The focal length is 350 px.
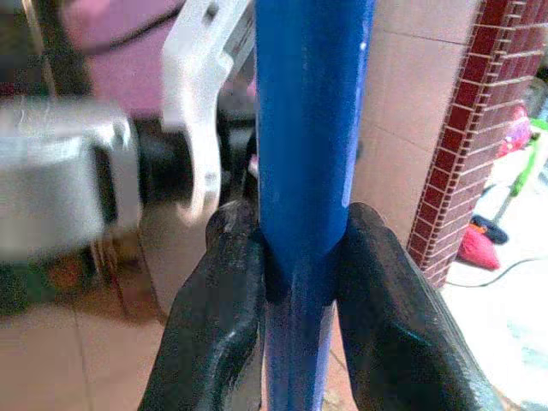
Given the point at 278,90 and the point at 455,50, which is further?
the point at 455,50

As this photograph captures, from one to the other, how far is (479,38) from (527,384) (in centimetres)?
83.1

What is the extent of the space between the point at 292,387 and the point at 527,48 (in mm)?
813

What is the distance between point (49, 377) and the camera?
0.901 meters

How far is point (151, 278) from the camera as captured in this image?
87.4 centimetres

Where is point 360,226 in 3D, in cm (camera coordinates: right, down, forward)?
(2.0, 0.6, 8.0)

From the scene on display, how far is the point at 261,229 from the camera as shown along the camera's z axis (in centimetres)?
7.9

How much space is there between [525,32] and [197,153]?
0.748 metres

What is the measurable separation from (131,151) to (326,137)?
112mm

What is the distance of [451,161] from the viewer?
2.599 ft

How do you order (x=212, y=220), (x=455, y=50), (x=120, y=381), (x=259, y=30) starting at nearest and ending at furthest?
(x=259, y=30), (x=212, y=220), (x=455, y=50), (x=120, y=381)

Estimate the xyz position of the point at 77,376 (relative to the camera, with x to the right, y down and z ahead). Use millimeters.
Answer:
(-511, 458, 901)

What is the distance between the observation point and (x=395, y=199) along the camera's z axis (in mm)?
999

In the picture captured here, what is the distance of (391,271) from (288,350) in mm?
45

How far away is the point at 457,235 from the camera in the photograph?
917 mm

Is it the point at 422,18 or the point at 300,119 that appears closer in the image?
the point at 300,119

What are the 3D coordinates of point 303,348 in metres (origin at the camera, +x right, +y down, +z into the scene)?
(0.008, 0.041, 0.096)

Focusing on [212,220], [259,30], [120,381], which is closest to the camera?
[259,30]

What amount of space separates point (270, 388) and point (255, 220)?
0.190 feet

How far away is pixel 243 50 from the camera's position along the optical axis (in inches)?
5.41

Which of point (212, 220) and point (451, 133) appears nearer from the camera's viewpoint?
point (212, 220)

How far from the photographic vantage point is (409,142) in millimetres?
904

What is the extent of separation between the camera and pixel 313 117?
2.44 inches
